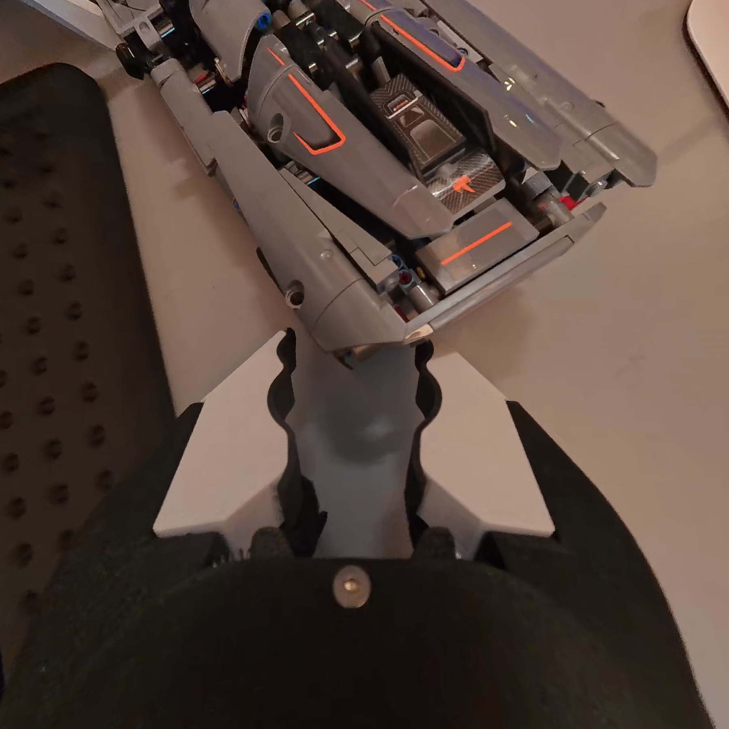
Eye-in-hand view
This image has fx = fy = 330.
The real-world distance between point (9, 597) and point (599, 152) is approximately 29.5 cm.
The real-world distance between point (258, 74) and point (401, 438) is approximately 16.2 cm.
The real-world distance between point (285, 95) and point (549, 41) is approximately 17.6 cm.
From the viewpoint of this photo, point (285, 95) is 11.2 cm away.
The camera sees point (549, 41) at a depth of 18.6 cm.
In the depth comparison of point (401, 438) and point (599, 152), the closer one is point (599, 152).
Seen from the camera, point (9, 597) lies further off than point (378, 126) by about 4.1 cm.
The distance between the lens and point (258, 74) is 11.7 cm.
